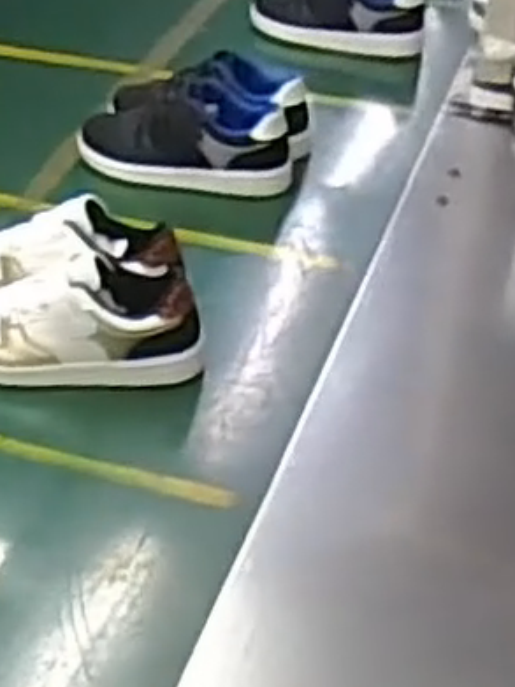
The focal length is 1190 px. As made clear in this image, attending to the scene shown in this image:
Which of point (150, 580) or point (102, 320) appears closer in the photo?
point (150, 580)

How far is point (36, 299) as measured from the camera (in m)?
1.009

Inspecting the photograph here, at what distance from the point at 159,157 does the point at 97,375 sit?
352 mm

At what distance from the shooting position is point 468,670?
751mm

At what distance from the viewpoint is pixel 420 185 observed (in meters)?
1.302

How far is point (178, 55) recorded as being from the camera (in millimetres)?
1621

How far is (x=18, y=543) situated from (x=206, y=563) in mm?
142

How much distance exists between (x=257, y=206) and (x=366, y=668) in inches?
25.48

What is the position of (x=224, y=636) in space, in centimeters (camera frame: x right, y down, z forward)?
(-2.2, 19.1, 76.1)

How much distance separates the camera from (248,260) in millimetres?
1200

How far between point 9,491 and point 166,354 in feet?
0.625

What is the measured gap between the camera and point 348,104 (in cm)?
149.1

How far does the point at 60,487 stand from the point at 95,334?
0.484 feet

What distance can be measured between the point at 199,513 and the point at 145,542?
0.052 m

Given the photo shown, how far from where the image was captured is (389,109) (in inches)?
59.28

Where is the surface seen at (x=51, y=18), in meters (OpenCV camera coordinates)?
(-0.313, -0.490, 1.861)

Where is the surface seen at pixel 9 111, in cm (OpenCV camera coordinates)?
(-37.2, -34.5, 182.3)

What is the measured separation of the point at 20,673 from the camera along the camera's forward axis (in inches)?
30.75

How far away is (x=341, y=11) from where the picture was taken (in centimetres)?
159.7

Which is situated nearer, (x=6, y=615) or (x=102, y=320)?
(x=6, y=615)
